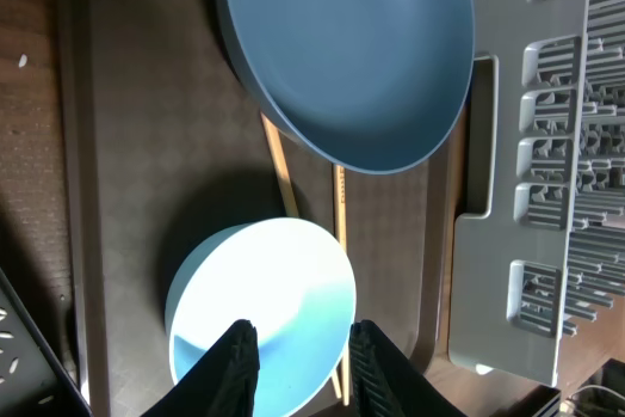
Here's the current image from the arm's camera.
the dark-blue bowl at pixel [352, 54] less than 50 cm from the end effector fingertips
yep

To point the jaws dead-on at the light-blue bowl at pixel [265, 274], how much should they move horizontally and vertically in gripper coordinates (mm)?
left: 23 mm; down: 84 mm

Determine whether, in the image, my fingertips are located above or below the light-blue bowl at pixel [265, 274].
below

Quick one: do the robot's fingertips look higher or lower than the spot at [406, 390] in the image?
higher

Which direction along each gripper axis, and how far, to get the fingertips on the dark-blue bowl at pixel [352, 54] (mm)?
right: 38 mm; up: 44 mm; forward: 234 mm

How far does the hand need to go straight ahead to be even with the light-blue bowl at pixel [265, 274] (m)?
0.140 m

